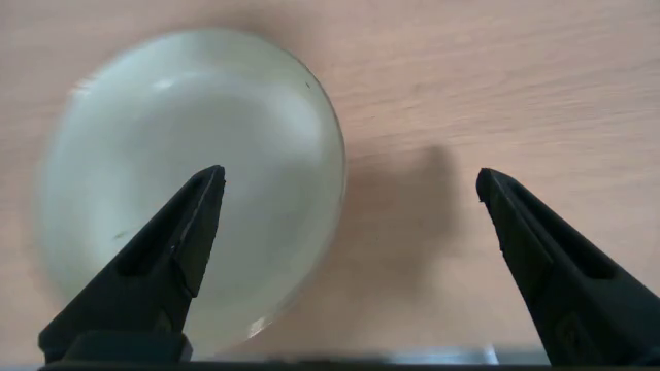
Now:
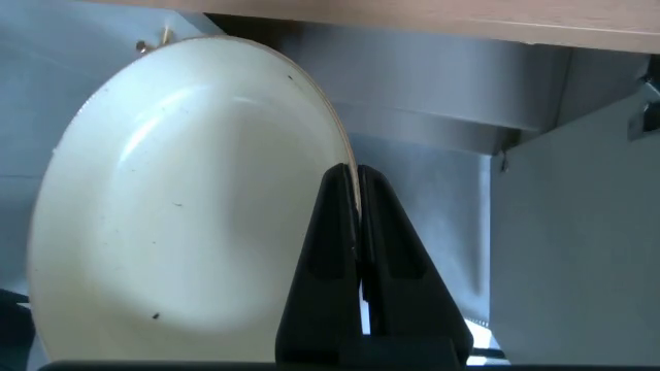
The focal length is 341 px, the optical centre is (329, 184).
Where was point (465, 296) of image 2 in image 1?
out of view
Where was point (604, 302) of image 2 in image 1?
out of view
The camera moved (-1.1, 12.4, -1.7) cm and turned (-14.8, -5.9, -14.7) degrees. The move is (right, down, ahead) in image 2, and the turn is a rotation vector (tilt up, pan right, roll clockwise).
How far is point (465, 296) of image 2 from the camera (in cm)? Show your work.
Match in image 1: out of view, so can't triangulate
Depth ≈ 87.5 cm
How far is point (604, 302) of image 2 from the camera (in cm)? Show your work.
Match in image 1: out of view, so can't triangulate
Depth ≈ 32.9 cm
